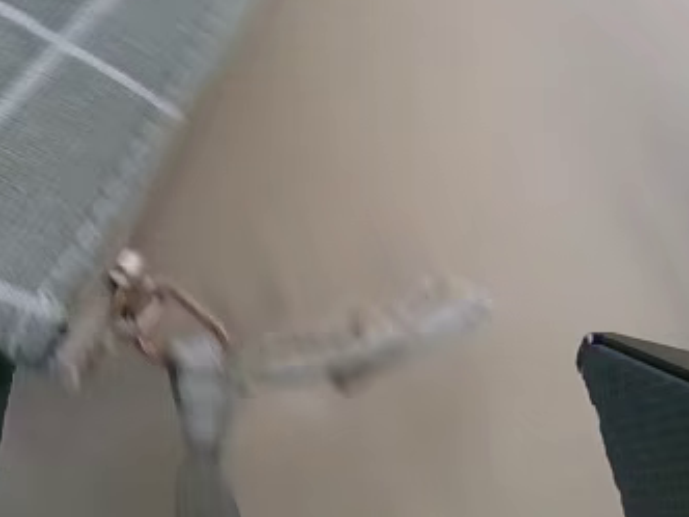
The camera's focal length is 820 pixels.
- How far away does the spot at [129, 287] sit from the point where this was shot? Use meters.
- approx. 0.114 meters
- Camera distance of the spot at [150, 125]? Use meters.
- approx. 0.114 meters
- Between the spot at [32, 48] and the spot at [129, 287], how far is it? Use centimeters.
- approx. 3.5 centimeters
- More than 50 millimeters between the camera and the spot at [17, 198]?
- yes
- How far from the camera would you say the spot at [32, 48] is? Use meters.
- approx. 0.108 meters
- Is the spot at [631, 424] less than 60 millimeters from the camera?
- no
